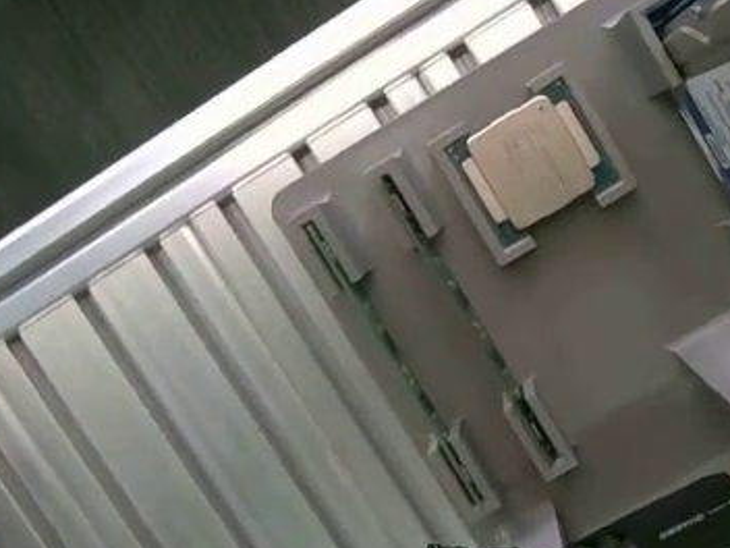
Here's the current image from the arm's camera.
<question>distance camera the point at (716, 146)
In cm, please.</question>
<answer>29.6cm.</answer>
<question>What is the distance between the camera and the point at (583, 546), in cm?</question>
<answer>32.3cm.</answer>
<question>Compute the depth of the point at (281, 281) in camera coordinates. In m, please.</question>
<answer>0.369m.</answer>
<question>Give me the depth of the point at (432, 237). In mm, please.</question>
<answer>324mm.</answer>
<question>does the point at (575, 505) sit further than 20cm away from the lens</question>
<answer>Yes.</answer>
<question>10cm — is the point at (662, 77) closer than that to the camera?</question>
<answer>No.</answer>
